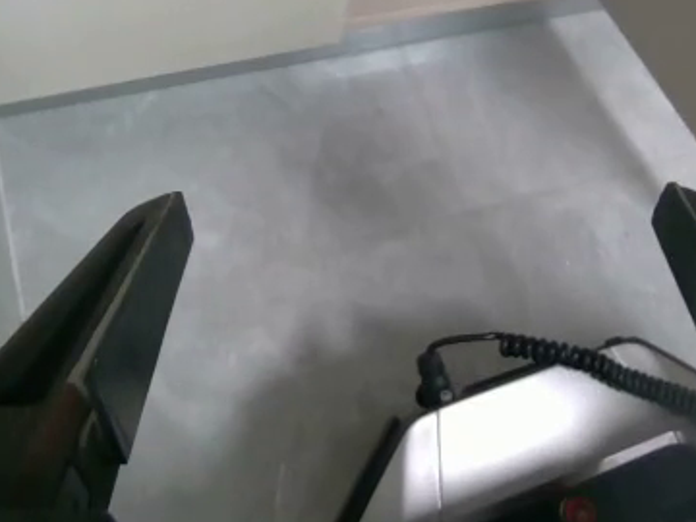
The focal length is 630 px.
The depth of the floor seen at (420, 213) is 843 mm.
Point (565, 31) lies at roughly 950 mm from the camera.
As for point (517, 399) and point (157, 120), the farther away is point (157, 120).
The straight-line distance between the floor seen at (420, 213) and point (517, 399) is 359 mm.
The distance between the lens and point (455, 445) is 528 mm.
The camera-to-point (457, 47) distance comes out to 909 mm.
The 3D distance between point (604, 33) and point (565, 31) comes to 67 mm.
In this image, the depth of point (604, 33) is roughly 962 mm.
